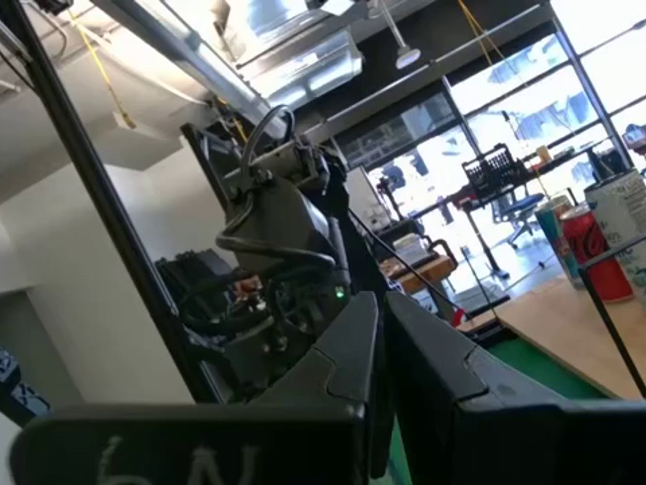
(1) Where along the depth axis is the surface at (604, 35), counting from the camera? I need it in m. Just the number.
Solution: 3.658
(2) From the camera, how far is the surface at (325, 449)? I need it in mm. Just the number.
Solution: 34
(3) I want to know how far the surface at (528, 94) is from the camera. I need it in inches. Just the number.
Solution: 155.5
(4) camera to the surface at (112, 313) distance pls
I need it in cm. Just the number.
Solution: 346.7
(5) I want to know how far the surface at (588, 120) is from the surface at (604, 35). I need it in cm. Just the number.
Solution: 72.7
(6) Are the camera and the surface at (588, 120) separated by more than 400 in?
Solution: no
